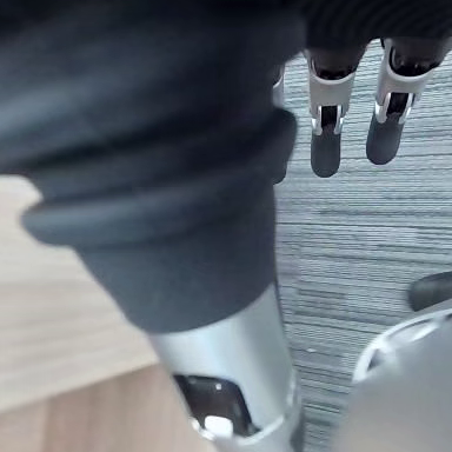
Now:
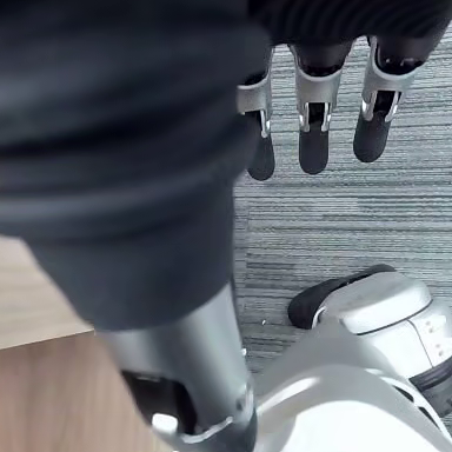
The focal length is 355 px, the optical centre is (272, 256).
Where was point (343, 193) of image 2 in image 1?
[400, 223]
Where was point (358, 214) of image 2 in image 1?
[416, 246]
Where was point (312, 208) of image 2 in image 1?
[367, 238]
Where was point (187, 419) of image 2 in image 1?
on the gripper
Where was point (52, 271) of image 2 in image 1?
on the gripper
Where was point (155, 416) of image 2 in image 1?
on the gripper
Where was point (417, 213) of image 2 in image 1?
out of view
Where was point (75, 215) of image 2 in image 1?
on the gripper
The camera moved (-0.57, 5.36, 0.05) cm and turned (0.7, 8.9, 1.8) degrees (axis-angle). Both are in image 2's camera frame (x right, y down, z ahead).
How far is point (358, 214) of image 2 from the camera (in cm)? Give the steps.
Match in image 1: (416, 246)
Lens distortion: small
With the camera's turn undone = (416, 246) rotated by (-0.7, -8.9, -1.8) degrees = (355, 247)
Shift in y = 247 − 214 = 33 px
Pixels from centre = 247 − 256 = -9 px
Depth = (focal length × move down − pixels from centre × move ahead) ÷ shift = (355 × 5.36 − (-9) × 0.05) ÷ 33 = (1902.8 − (-0.45)) ÷ 33 = 1903.25 ÷ 33 = 57.7 cm
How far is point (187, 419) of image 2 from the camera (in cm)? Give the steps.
Match in image 1: it moves with the camera, so can't triangulate
Depth ≈ 7.4 cm
